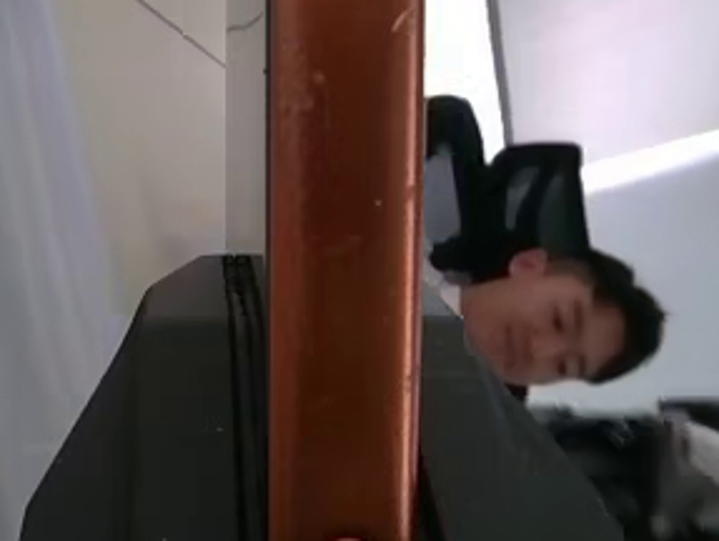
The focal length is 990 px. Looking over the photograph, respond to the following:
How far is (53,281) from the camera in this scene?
8.47 inches

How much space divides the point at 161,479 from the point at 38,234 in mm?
163

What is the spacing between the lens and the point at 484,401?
3.01 inches

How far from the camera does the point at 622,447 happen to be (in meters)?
0.230

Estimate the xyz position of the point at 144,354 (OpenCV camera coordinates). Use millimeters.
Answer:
(-16, 6, 74)

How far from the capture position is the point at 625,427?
233mm

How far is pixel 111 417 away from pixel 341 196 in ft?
0.082

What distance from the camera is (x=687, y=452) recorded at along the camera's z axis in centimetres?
23.5

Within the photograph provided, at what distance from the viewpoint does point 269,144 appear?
2.40 inches

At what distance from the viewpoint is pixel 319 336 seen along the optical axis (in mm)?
60

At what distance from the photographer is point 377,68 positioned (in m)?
0.060

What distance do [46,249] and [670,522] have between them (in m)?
0.143

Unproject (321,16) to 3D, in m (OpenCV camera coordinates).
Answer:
(-0.002, -0.015, 0.060)

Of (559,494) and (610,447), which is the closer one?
(559,494)

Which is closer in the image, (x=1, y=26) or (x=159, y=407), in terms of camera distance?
(x=159, y=407)

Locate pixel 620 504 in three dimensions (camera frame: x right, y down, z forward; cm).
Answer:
(5.3, 4.9, 22.3)

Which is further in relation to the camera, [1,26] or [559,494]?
[1,26]

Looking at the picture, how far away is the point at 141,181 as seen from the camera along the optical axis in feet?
0.970

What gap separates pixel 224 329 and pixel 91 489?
0.017 meters

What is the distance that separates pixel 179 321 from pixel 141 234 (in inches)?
8.26
